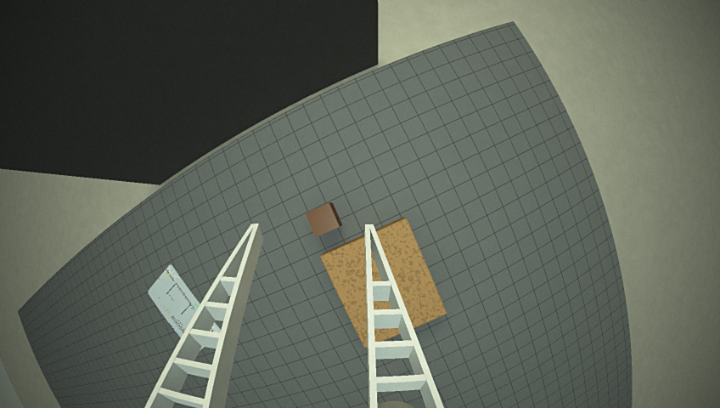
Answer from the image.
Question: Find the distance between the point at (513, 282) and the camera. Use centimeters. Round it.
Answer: 24 centimeters

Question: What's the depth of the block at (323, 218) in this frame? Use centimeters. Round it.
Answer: 23 centimeters

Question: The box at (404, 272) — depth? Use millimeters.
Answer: 220 millimeters

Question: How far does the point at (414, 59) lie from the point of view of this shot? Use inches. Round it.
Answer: 10 inches

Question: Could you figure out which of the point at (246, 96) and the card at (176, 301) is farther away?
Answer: the point at (246, 96)

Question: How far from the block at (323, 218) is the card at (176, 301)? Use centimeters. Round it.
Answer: 19 centimeters

